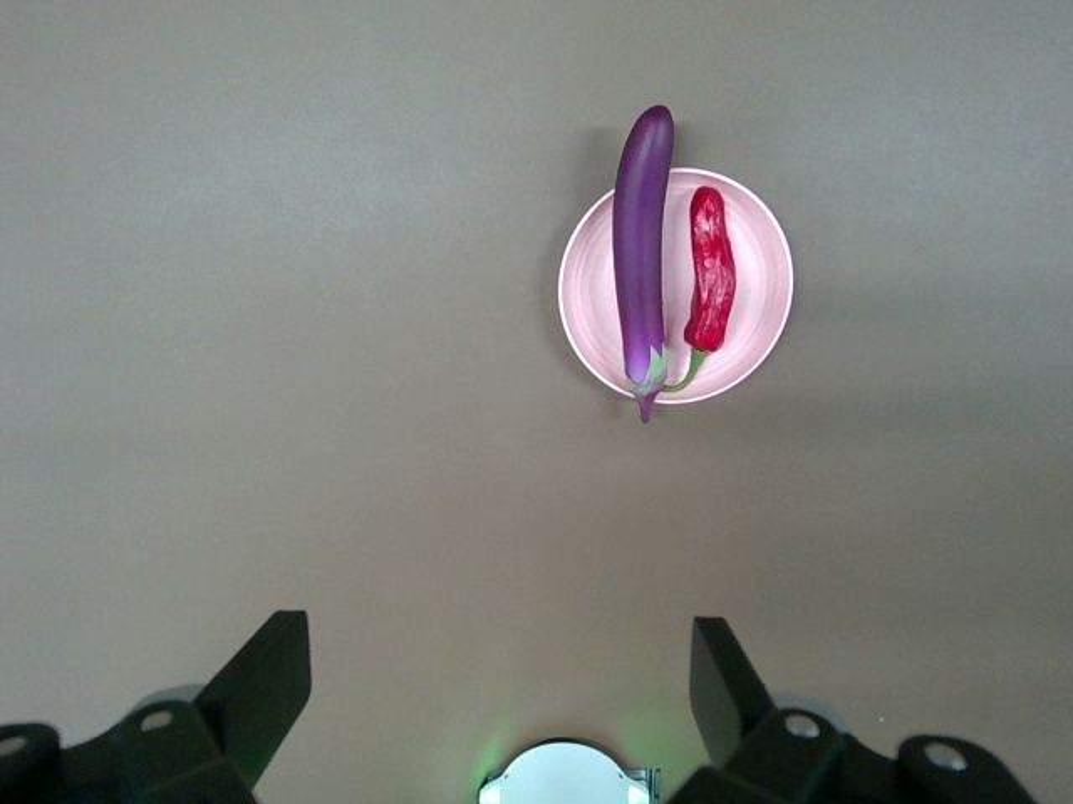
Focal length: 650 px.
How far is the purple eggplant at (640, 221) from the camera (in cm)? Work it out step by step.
Physical size: about 22.5 cm
Opposite edges: (636, 397), (644, 112)
Size in the image = sqrt((644 - 636)^2 + (397 - 112)^2) = 285 px
Depth = focal length * physical size / size in the image = 650 * 22.5 / 285 = 51.3 cm
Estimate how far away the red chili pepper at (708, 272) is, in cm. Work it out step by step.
Physical size: about 15.2 cm
Opposite edges: (696, 373), (719, 195)
Size in the image = sqrt((719 - 696)^2 + (373 - 195)^2) = 179 px
Depth = focal length * physical size / size in the image = 650 * 15.2 / 179 = 55.2 cm
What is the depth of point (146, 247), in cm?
58.1
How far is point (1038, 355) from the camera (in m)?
0.58
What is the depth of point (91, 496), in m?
0.65
